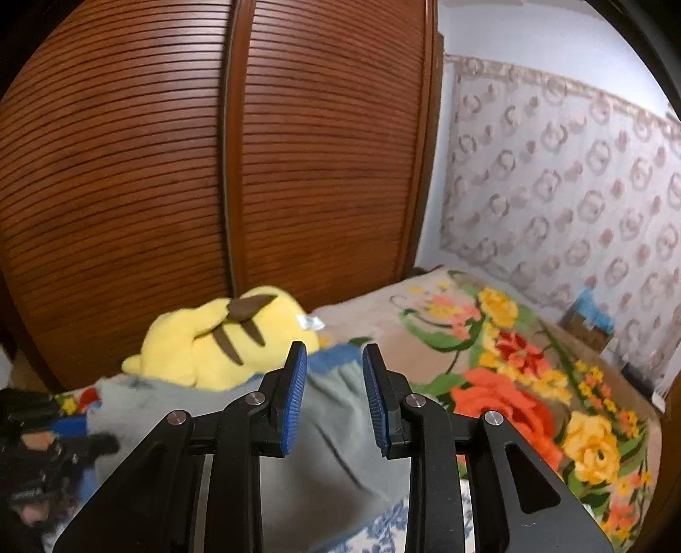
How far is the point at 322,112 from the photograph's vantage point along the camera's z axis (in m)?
0.592

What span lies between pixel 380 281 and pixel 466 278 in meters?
0.410

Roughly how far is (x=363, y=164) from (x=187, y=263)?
23.22 inches

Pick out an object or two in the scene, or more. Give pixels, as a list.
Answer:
- small box (589, 325)

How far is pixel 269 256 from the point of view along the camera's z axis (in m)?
0.704

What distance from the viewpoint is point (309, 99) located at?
553 millimetres

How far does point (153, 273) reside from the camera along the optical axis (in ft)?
1.799

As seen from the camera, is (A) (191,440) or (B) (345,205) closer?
(A) (191,440)

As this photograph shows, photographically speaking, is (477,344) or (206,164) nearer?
(206,164)

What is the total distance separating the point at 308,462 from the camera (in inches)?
5.67

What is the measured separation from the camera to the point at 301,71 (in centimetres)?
49.8

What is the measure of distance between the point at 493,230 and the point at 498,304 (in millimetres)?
875

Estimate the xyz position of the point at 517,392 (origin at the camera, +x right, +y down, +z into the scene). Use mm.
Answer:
(541, 324, 582)

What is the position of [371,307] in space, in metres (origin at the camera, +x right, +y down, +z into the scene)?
(0.121, 0.082, 0.832)

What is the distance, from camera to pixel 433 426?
0.066 metres

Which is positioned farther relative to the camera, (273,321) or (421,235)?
(421,235)

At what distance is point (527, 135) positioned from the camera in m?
1.119

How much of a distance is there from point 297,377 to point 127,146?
614 millimetres
